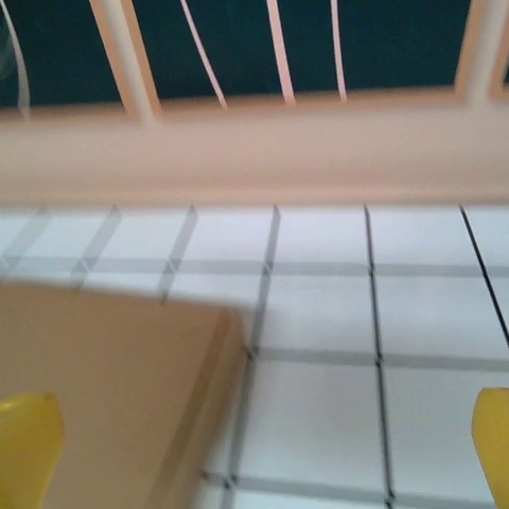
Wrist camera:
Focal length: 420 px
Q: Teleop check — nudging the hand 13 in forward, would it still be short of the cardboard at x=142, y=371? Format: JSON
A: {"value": false}
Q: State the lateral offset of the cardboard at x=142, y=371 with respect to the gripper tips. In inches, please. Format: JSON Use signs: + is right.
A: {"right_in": -3.1}
